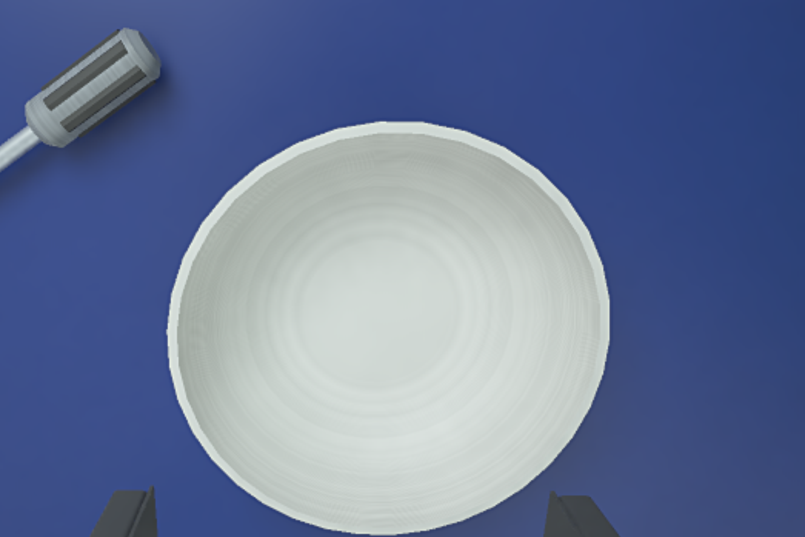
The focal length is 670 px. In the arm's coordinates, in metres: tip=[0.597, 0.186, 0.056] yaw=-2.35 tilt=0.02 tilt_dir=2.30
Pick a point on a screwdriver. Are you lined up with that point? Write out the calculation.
Screwdriver: at (60, 113)
Spot straight below the gripper: (333, 311)
Gap right in the image ≈ -0.089 m
Gap up in the image ≈ 0.070 m
Image right, in the arm's axes = (cos(yaw), sin(yaw)) = (cos(-2.35), sin(-2.35)) = (-0.703, -0.711)
Image up, in the arm's axes = (-sin(yaw), cos(yaw)) = (0.711, -0.703)
Move = gap right * image right + gap up * image up = -0.089 * (-0.703, -0.711) + 0.070 * (0.711, -0.703) = (0.112, 0.014) m
Goal = tip + move = (0.597, 0.186) + (0.112, 0.014) = (0.709, 0.200) m
Length of the move = sqrt(0.112^2 + 0.014^2) = 0.113 m
Lined up (within 0.02 m)? 0.113 >= 0.02, so no
